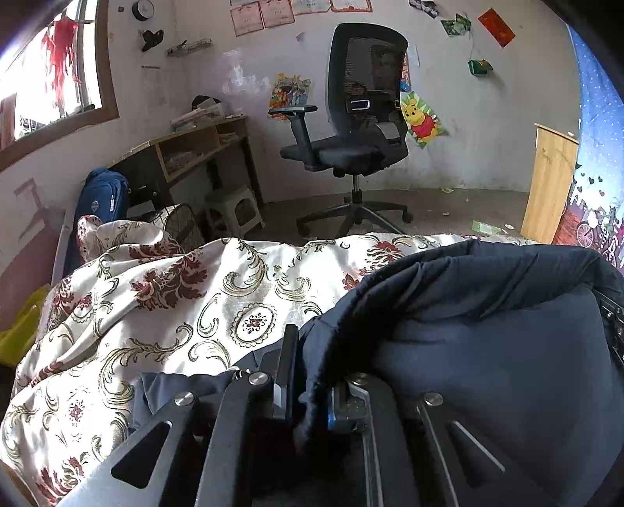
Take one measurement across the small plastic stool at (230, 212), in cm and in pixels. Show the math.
True size ≈ 31.8 cm
Endpoints: (207, 221), (256, 204)
Apparent size = √((256 − 207)² + (221 − 204)²) = 52 px
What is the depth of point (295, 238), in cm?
134.4
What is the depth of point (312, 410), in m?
0.07
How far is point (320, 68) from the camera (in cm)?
118.4
